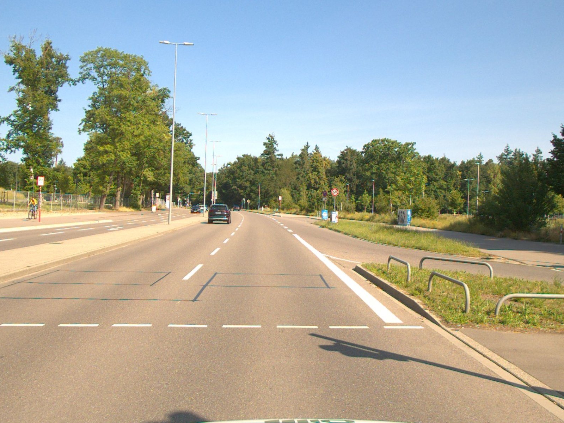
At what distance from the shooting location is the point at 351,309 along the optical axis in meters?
8.74

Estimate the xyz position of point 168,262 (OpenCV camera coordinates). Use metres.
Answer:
(-3.05, 1.30, 15.25)

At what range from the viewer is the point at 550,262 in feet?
62.0

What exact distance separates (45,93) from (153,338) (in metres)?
78.6

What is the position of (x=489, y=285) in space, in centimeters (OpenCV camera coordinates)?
(398, 135, 1093)

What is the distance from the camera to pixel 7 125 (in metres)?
70.2

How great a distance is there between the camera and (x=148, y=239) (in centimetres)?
2428

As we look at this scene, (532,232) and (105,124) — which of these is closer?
(532,232)

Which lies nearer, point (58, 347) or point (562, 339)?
point (58, 347)

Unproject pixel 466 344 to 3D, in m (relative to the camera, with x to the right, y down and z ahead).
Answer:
(2.15, 1.48, 6.65)

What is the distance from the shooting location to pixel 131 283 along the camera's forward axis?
11.2m

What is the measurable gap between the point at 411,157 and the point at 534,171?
22842 mm

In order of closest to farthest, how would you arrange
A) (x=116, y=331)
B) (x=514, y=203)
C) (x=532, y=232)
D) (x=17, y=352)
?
(x=17, y=352) < (x=116, y=331) < (x=532, y=232) < (x=514, y=203)

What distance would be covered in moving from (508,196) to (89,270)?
1096 inches

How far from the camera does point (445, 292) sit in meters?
9.73

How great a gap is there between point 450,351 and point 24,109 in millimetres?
72447

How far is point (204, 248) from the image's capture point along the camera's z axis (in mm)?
20092

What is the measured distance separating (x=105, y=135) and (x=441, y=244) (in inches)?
2422

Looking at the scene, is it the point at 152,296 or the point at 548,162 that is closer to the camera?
the point at 152,296

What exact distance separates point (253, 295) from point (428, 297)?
2.99m

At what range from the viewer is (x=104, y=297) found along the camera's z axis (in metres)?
9.50

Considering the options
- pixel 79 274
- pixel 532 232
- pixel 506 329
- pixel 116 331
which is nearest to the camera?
pixel 116 331

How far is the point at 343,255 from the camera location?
60.4 feet
